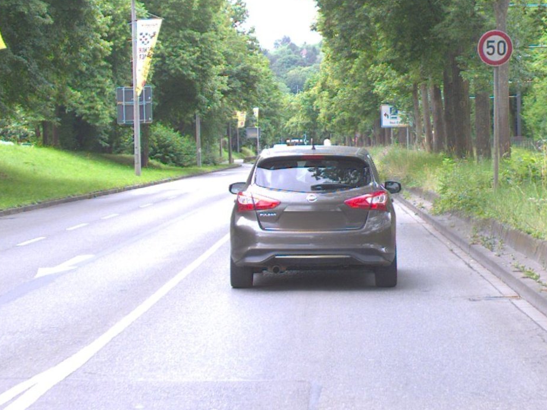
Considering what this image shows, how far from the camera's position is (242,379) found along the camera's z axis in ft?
43.9

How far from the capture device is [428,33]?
235 ft

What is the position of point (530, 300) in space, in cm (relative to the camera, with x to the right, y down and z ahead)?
(254, 94, 2006)

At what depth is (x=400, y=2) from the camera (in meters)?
59.6

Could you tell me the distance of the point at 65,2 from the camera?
6068cm

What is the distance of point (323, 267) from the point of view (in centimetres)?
2042

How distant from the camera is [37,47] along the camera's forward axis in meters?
60.3

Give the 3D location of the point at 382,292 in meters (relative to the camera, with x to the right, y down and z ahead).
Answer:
(1.14, 0.90, 21.27)

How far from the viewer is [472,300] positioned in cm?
2009

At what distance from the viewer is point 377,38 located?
66493 millimetres

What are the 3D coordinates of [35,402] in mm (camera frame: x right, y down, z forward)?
(-1390, 1150, 12012)

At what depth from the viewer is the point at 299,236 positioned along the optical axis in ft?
67.1
